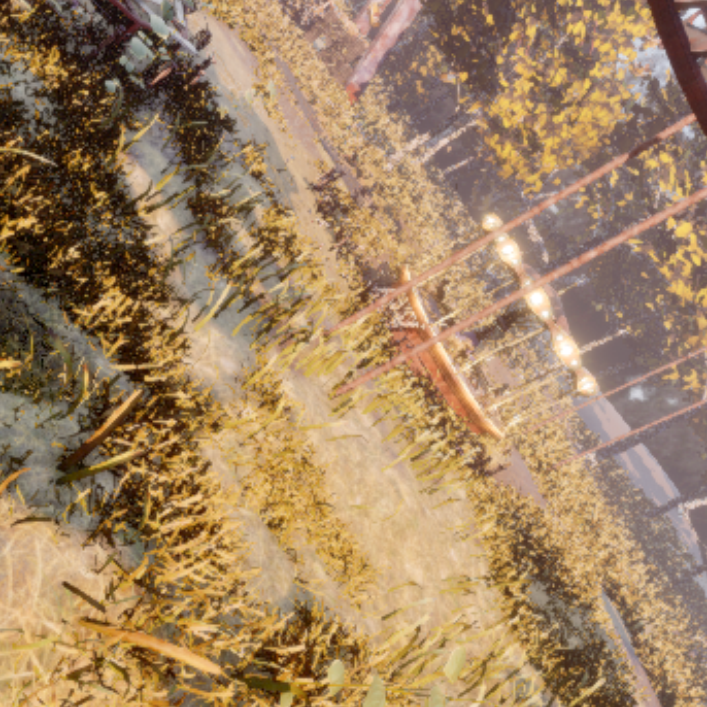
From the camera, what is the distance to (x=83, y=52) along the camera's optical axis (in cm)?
1307

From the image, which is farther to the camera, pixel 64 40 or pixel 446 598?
pixel 446 598

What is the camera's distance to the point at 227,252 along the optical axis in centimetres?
1448

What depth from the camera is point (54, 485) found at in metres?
4.55

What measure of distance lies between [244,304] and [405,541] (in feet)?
19.1

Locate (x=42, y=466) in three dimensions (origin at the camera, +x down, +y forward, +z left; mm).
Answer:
(855, 4649, 2360)

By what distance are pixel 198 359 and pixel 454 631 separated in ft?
26.9

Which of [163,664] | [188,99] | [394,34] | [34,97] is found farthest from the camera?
[394,34]

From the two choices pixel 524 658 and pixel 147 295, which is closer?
pixel 147 295

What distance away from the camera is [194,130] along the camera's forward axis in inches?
608

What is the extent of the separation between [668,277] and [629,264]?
20.8m

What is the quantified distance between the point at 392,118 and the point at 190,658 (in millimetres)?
83747

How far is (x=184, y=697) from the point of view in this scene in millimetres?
4476

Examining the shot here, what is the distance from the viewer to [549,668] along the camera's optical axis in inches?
623

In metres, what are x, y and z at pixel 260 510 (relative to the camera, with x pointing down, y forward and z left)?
(2.50, 10.29, 1.54)

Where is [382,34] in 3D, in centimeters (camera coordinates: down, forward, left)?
(-2324, 4984, -164)

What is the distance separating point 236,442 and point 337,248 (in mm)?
15119

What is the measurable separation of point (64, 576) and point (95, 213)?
6973mm

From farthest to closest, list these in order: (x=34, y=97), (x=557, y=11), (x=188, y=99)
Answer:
1. (x=557, y=11)
2. (x=188, y=99)
3. (x=34, y=97)

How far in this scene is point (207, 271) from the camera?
496 inches

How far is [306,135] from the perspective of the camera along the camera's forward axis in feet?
99.9

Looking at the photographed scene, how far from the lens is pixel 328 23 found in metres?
50.8
